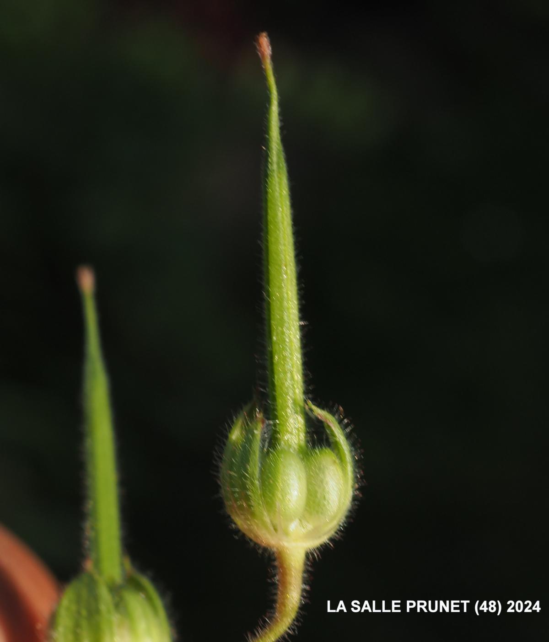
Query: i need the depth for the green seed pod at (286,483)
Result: approx. 46 mm
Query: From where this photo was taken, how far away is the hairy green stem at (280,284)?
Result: approx. 45 mm
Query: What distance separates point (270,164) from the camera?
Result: approx. 45 mm
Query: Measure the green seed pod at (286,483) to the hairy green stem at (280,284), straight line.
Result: approx. 7 mm
